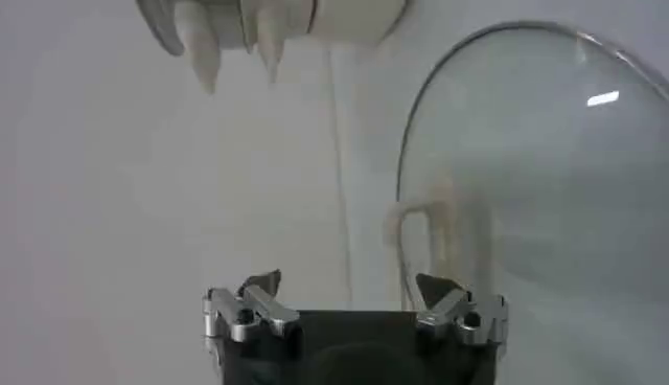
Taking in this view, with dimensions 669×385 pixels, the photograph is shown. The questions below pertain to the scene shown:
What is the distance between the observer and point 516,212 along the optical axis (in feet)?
0.704

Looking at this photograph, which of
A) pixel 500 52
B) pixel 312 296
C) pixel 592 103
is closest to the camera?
pixel 592 103

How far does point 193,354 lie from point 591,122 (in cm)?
70.8

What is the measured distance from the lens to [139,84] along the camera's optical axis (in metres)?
0.589

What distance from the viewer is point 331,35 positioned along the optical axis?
32.0 cm

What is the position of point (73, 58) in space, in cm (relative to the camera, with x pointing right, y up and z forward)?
(-42.5, 22.2, 56.3)

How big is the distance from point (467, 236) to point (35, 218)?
2.213 feet

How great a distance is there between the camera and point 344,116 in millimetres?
589

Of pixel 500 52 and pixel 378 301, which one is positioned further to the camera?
pixel 378 301

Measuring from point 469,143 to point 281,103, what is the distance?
459mm

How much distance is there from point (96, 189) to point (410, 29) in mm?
569

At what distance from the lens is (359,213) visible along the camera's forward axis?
58.7cm

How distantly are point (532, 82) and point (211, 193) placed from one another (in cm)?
55.8

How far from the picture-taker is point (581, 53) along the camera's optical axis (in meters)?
0.159

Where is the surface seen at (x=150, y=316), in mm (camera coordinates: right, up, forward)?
(-333, -226, 626)

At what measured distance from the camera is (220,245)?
64.3 centimetres

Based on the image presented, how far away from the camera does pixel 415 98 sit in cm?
32.3

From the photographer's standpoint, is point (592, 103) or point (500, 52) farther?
point (500, 52)

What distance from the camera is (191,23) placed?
0.259 m

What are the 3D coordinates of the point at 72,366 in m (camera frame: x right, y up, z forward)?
(-0.459, -0.307, 0.606)

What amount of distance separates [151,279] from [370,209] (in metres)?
0.420

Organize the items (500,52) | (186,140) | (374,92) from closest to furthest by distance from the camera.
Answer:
(500,52)
(374,92)
(186,140)

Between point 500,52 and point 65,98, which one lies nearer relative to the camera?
point 500,52
